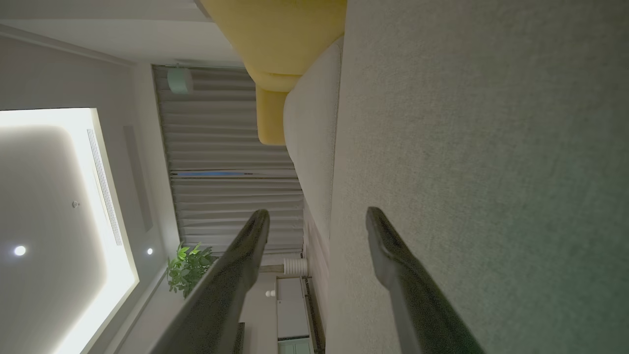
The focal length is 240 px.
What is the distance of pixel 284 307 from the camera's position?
8.916 feet

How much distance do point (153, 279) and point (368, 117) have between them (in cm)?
431.1

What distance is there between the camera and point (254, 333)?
2.754 meters

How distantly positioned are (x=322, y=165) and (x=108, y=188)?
3045 mm

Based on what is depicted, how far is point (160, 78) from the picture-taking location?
314.2 centimetres

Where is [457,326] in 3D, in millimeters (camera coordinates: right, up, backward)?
(37, -33, -61)

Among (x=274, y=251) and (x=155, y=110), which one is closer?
(x=155, y=110)

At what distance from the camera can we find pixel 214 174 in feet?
11.954

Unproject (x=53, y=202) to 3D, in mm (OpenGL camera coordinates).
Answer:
(-2346, -52, -2070)

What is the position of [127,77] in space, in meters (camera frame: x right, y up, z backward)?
(-2.359, 1.493, -2.964)

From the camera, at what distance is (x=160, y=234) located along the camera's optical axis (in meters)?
3.755

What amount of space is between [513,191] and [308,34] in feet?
2.181

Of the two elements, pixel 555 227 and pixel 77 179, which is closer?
pixel 555 227

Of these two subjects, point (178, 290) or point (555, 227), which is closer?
point (555, 227)

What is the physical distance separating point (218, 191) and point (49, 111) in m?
2.044

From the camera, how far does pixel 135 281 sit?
2986 mm

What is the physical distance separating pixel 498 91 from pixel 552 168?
0.043m

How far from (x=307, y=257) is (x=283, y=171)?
4.435 ft

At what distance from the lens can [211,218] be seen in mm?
3855

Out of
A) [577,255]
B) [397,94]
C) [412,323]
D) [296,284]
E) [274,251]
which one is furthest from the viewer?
[274,251]

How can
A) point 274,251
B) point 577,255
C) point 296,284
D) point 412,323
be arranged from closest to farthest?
1. point 412,323
2. point 577,255
3. point 296,284
4. point 274,251

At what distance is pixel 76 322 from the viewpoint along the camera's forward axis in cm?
225.8

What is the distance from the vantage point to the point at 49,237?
2028mm
